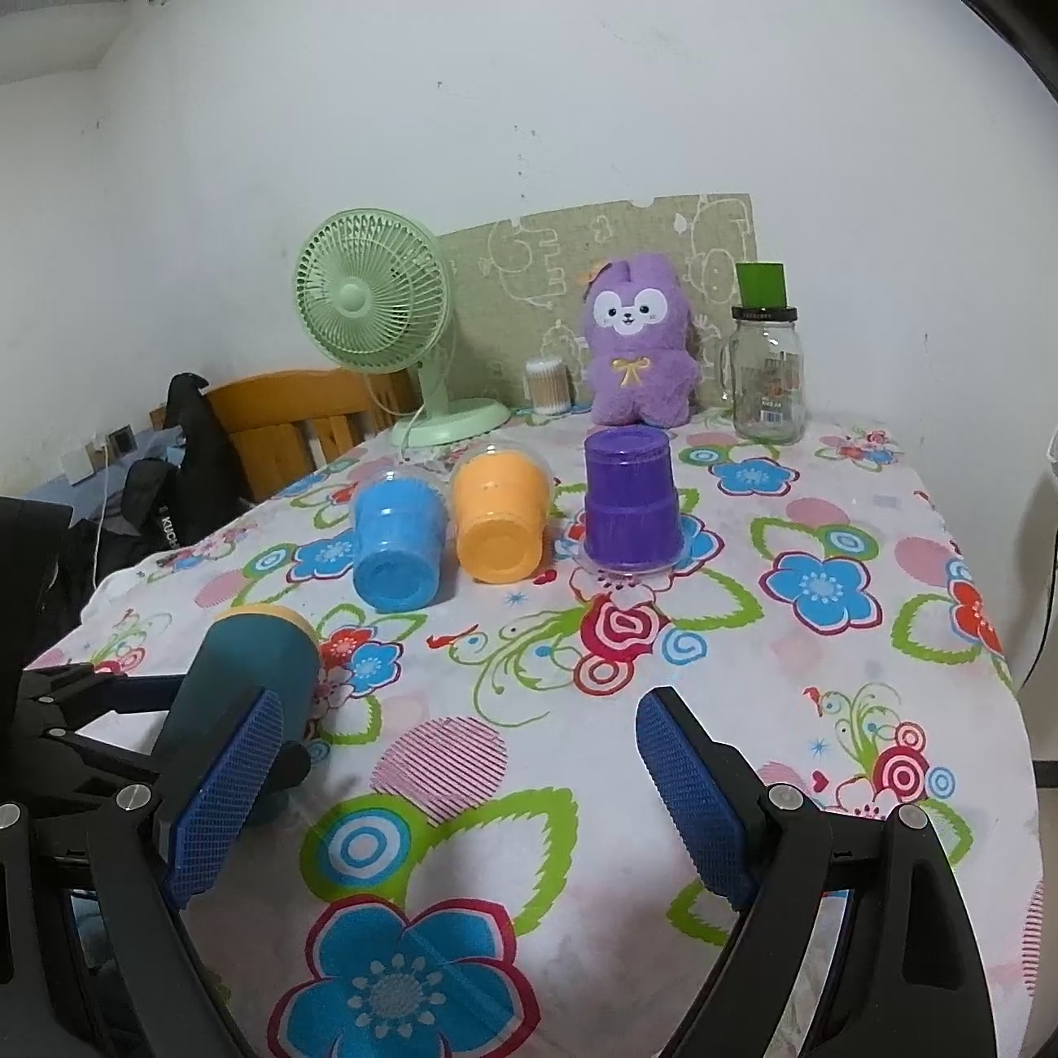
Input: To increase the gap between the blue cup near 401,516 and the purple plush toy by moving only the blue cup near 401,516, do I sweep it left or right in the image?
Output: Left
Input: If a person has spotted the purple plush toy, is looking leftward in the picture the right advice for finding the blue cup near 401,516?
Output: Yes
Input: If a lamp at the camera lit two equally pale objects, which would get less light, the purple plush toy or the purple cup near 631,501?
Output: The purple plush toy
